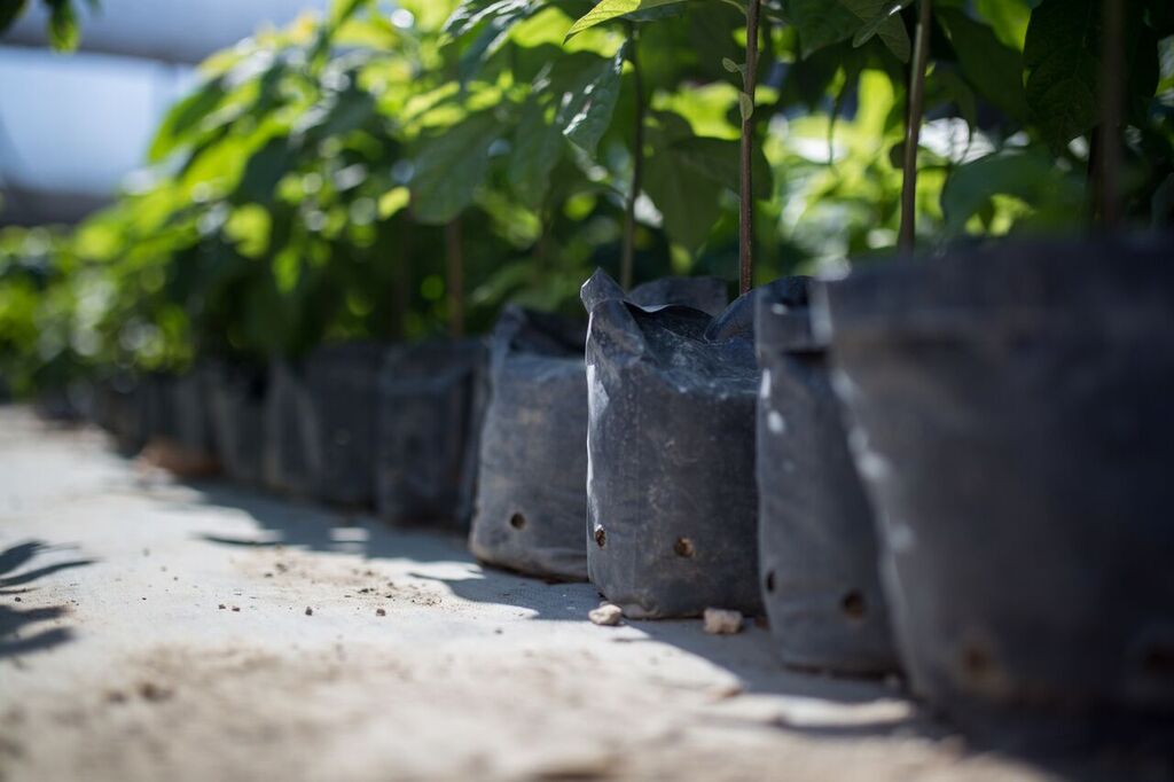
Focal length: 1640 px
> What's the camera's distance to the thin plant stem at pixel (636, 163)? [feet]
4.2
> Which has the lower depth value, the plastic planting bag at pixel (812, 502) or the broad green leaf at pixel (1011, 182)?
plastic planting bag
> I'm curious how wide the broad green leaf at pixel (1011, 182) is. [feet]
0.2
